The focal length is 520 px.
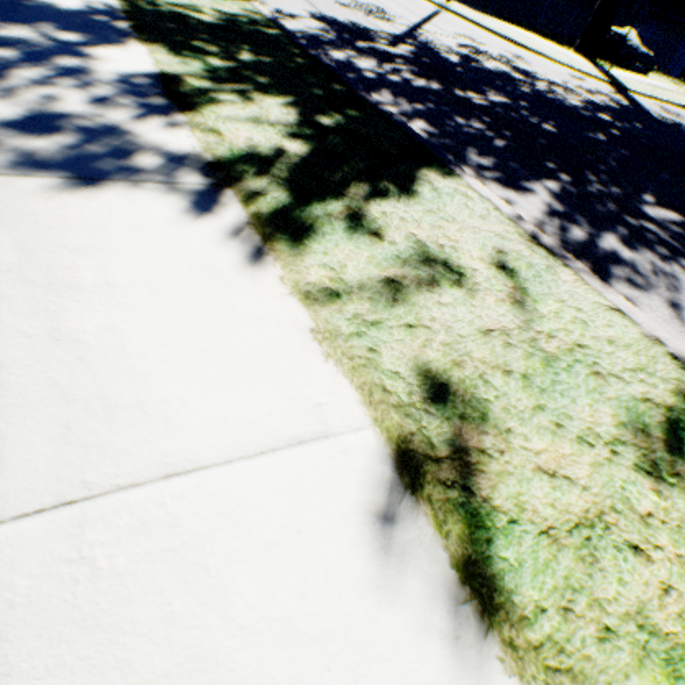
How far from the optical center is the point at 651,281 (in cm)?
372

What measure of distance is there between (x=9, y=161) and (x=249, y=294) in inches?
54.8

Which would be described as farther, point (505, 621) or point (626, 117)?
point (626, 117)

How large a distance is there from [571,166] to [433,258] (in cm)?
371

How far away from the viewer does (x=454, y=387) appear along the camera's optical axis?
210 centimetres

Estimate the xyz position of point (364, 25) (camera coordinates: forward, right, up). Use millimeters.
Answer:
(9280, 427, 5825)

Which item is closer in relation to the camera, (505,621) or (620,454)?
(505,621)

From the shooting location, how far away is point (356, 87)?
5.30m

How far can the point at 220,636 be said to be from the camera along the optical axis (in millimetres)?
1263

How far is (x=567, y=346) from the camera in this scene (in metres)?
2.54

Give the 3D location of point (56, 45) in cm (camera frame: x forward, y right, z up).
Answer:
(396, -211, 222)

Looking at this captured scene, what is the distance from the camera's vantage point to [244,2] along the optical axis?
726 cm

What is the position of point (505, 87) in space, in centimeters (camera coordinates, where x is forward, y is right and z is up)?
(825, 271, 423)

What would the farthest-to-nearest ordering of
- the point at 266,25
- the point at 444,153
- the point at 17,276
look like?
1. the point at 266,25
2. the point at 444,153
3. the point at 17,276

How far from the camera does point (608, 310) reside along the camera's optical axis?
294 cm

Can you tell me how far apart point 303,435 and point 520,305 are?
1537mm

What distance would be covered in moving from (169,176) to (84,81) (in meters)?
1.36

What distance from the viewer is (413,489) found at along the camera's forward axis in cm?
169

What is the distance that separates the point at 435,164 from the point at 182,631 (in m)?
3.70

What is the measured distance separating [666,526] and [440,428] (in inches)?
33.9

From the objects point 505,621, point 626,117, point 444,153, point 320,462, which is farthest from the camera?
point 626,117

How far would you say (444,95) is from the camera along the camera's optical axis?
6615 millimetres

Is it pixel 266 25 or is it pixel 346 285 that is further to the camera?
pixel 266 25
